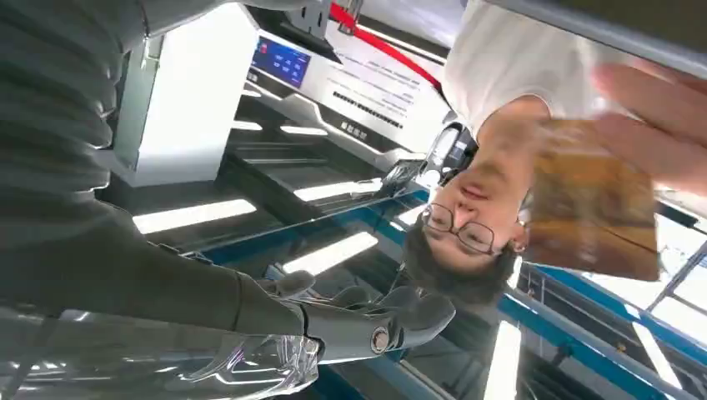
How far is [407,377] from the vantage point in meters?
2.192

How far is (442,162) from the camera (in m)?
1.809

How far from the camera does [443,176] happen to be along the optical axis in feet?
6.003
